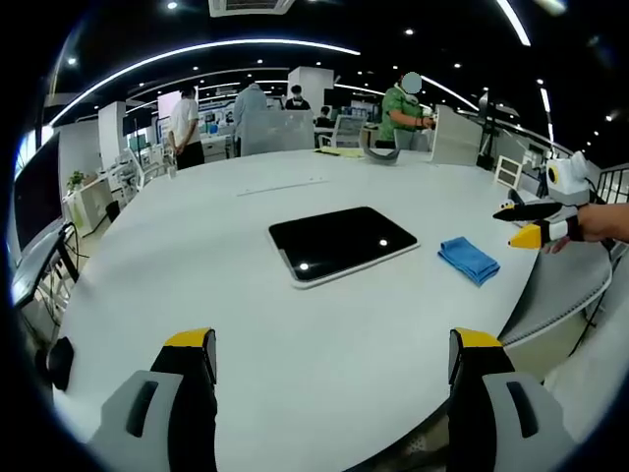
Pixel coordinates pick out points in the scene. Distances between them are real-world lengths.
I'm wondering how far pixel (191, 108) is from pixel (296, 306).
93.6 inches

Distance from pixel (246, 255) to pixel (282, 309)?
4.8 inches

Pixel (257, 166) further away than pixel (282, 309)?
yes

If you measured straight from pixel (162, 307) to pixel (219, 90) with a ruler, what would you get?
277.0 inches

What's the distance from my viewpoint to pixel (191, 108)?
59.0 inches

